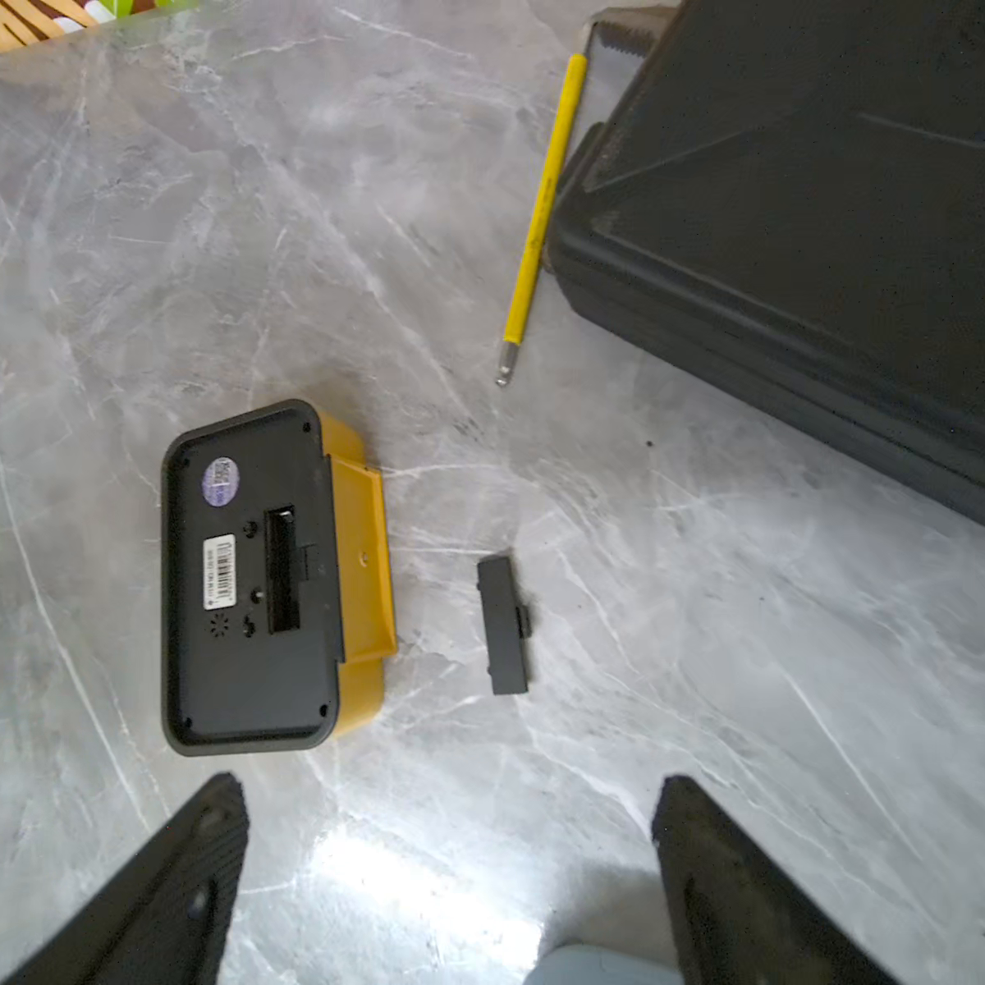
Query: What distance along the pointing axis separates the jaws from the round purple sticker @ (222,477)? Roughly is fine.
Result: About 189 mm
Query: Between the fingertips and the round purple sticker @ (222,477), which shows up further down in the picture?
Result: The fingertips
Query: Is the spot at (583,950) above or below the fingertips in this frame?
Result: Below
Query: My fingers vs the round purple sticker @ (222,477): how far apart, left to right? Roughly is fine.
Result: Left by 115 mm
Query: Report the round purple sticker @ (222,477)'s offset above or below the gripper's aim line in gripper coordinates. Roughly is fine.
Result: Down by 31 mm
